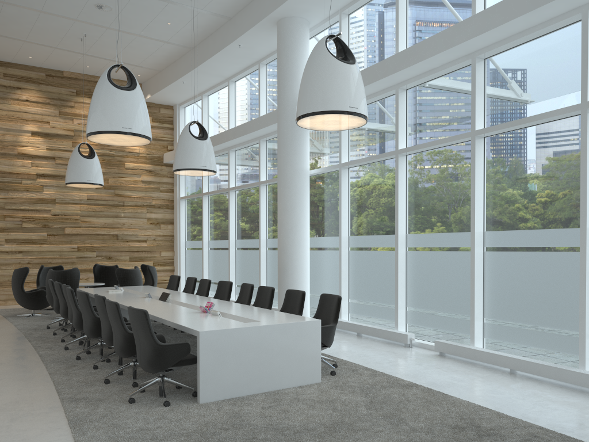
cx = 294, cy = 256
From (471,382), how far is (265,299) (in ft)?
10.8

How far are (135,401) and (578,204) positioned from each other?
5.42m

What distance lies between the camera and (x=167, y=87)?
14503 mm

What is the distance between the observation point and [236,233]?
1384 cm

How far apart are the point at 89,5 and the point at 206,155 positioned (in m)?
4.27

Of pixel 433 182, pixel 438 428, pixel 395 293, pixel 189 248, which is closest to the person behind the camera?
pixel 438 428

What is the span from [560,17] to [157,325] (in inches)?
332

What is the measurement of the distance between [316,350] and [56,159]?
39.2ft

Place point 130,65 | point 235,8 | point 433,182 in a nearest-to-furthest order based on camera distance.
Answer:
point 433,182, point 235,8, point 130,65

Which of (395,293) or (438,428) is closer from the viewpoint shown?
(438,428)

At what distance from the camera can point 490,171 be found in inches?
278

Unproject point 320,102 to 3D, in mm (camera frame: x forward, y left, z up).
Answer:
(5789, -297, 1749)

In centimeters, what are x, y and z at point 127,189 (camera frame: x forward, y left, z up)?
(1568, 512, 207)

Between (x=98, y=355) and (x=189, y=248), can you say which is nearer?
(x=98, y=355)

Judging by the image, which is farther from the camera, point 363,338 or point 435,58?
point 363,338

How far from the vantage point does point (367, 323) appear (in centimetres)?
944

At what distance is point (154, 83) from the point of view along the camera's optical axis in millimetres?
15165

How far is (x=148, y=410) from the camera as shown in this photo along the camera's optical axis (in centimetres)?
492

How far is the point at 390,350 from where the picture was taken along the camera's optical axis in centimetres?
784

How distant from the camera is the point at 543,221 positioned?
6.37 meters

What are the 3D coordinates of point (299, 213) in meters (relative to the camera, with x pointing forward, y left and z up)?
(10.18, -0.10, 0.86)

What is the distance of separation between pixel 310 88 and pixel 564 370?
14.1 feet

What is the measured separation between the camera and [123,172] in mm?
15620
